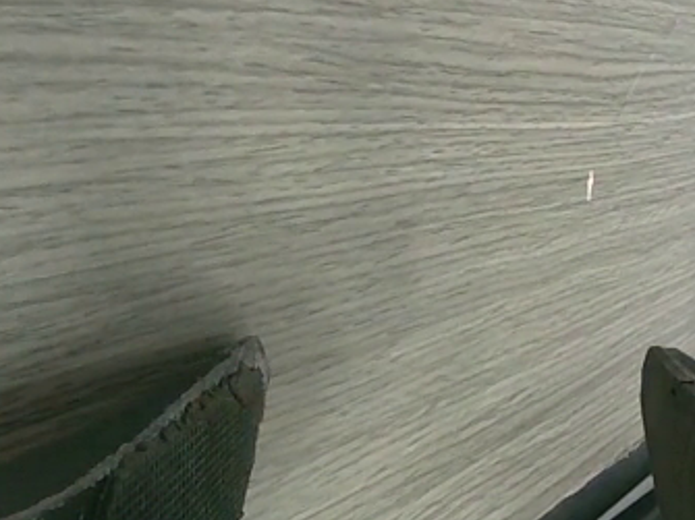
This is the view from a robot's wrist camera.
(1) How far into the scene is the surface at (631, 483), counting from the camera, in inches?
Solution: 11.5 in
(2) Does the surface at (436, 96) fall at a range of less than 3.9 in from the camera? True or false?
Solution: false
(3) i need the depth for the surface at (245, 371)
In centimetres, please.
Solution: 14.4 cm
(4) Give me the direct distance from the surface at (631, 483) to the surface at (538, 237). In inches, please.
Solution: 5.0 in
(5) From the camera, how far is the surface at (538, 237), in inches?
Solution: 8.7 in
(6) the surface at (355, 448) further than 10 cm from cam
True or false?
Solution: true
